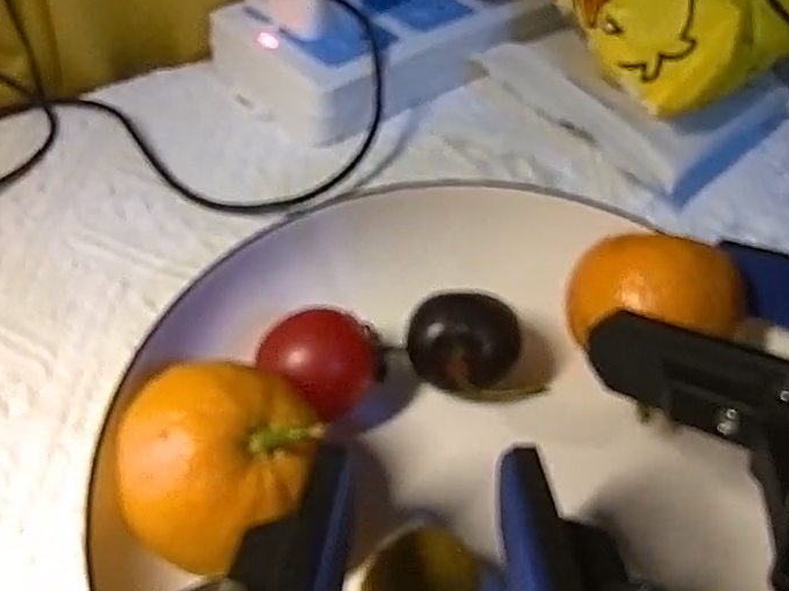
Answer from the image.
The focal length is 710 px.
how wide would u say the dark cherry located at 459,335 is
Answer in mm. Answer in JSON.

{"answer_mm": 28}

How do the small yellow-green fruit located at 423,588 and the power strip located at 333,60 compare, which is closer to the camera? Answer in JSON.

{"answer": "small yellow-green fruit"}

Depth check: which is nearer the camera, the yellow duck bag located at 677,23 or the cherry tomato located at 317,356? Answer in JSON.

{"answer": "cherry tomato"}

Of the two, the mandarin located at 656,287 and the white plate located at 449,256, which is closest to the camera? Answer in JSON.

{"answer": "mandarin"}

